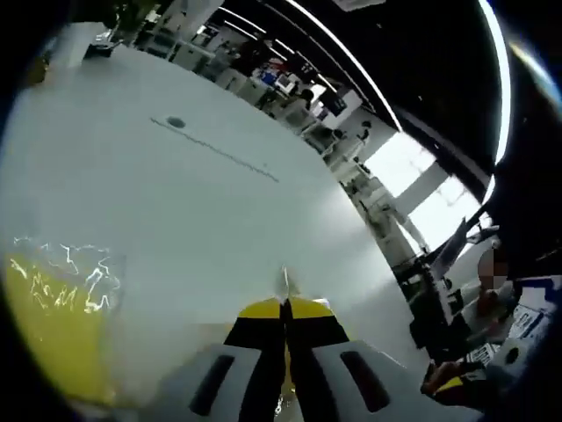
Depth estimate for point (x=147, y=137), please. -> I'd estimate 0.21 meters.
Could you tell me how far apart point (x=389, y=214) and the round grommet at pixel (x=175, y=123) really are? -> The distance is about 4.72 meters.
Am I right that the round grommet at pixel (x=175, y=123) is closer to the camera than point (x=417, y=151), or not? -> yep
Tell me the distance from the viewpoint to point (x=341, y=200). -> It's roughly 0.68 meters from the lens.
